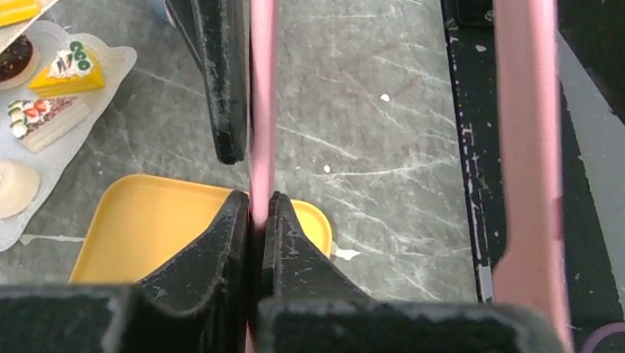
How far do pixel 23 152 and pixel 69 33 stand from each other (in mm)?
167

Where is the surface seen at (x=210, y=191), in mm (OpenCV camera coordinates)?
(-98, 14, 460)

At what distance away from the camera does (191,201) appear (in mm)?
462

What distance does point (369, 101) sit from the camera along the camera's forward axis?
522 mm

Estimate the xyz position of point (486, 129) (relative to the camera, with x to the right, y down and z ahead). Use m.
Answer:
(0.179, -0.049, 0.511)

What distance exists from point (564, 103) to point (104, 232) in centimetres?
48.7

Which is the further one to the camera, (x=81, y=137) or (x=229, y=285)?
(x=81, y=137)

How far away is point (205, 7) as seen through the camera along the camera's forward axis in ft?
0.306

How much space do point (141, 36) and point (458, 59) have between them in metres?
0.366

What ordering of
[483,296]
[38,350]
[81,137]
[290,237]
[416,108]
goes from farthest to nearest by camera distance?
[416,108] → [81,137] → [483,296] → [290,237] → [38,350]

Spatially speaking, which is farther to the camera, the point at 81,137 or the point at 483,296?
the point at 81,137

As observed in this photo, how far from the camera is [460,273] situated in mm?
448

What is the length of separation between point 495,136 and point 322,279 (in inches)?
18.41

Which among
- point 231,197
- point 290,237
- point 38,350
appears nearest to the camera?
point 38,350

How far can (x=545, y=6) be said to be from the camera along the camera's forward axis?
0.341 ft

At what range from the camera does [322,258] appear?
0.312 feet

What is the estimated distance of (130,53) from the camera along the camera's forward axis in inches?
20.03

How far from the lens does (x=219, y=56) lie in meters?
0.094

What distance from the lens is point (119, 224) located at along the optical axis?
1.475 ft

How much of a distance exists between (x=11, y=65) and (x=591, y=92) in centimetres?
62.3

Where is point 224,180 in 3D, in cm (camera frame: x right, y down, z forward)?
(-8.7, 0.4, 47.7)

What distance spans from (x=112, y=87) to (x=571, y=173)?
1.559 feet

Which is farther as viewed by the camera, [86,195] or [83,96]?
[83,96]
